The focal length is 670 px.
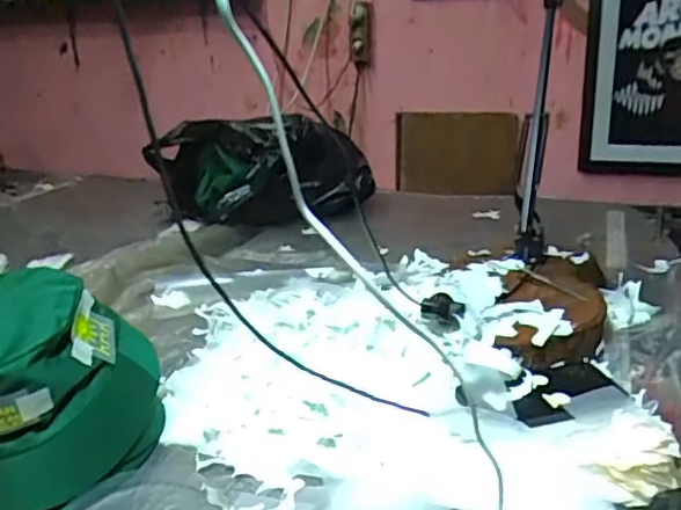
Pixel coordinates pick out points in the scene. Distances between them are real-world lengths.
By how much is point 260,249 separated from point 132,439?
2.060 ft

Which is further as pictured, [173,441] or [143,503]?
[173,441]

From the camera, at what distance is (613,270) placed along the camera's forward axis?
1.026 meters

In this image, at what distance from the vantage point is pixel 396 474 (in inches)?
22.64

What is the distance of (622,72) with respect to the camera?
59.56 inches

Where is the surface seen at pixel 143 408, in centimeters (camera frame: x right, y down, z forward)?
(-18.6, 14.4, 62.8)

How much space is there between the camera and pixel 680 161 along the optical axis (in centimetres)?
159.4

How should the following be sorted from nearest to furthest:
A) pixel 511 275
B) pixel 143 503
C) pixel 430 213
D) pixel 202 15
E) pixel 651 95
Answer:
pixel 143 503 < pixel 511 275 < pixel 430 213 < pixel 651 95 < pixel 202 15

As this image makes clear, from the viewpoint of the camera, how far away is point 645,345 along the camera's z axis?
0.712m

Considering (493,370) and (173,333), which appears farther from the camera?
(173,333)

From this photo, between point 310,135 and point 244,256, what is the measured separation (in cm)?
31.0

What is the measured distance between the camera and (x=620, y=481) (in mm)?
545

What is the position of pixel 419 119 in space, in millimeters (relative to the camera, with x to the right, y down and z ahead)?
(220, -374, 1850)

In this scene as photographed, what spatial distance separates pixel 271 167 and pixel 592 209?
64.0 cm

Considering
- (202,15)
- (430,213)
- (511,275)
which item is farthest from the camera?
(202,15)

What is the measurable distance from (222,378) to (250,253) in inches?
18.88

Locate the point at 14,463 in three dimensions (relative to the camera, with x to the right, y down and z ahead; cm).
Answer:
(-26.2, 16.7, 53.7)

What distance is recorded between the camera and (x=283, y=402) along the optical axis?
2.158 ft

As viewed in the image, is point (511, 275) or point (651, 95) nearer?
point (511, 275)

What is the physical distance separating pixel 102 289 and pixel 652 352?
0.709 metres

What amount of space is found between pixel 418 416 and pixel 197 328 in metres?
0.353

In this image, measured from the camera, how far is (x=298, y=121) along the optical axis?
133.1 centimetres

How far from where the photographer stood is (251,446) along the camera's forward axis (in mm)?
619
